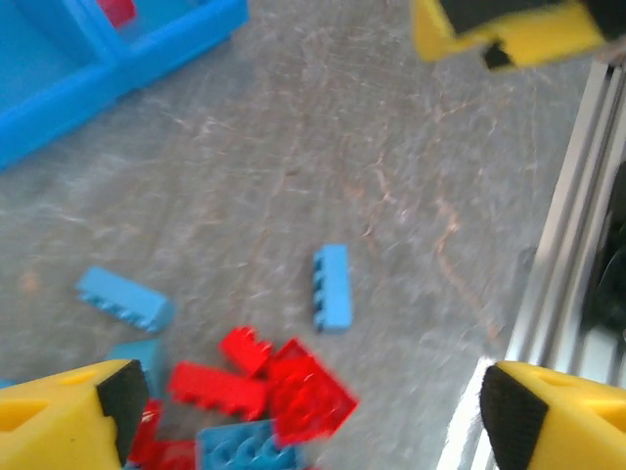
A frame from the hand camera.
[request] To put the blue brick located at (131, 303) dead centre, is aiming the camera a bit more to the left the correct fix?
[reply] Yes
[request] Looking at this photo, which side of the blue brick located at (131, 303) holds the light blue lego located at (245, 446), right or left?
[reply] Right
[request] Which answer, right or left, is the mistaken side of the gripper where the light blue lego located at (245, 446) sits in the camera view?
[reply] Right
